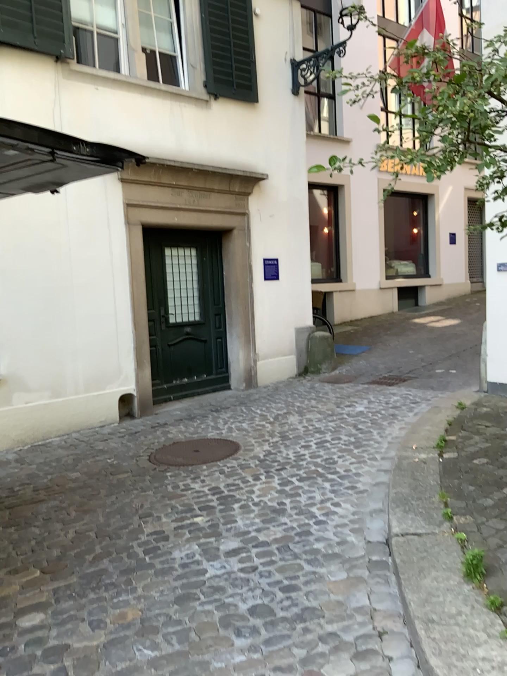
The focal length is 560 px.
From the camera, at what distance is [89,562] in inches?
109

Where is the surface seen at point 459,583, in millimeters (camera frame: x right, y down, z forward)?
(809, 977, 2221)

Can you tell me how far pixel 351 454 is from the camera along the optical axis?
4.12 meters

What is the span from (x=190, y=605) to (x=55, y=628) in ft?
1.76

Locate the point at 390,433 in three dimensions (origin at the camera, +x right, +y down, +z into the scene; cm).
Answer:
(109, 77, 448)

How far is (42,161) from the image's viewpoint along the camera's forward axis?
9.07 feet

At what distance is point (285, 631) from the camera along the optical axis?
214 cm

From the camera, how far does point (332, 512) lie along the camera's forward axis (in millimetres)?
3180

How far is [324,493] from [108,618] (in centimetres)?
156

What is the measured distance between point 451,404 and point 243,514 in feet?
8.38

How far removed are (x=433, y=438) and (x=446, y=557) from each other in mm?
1682

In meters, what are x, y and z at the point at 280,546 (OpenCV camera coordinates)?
(0.13, 1.05, 2.81)

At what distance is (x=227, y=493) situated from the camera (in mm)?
3523

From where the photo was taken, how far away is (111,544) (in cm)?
294

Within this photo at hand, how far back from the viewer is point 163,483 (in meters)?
3.78

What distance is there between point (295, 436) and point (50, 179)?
109 inches

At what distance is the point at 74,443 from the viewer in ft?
16.2
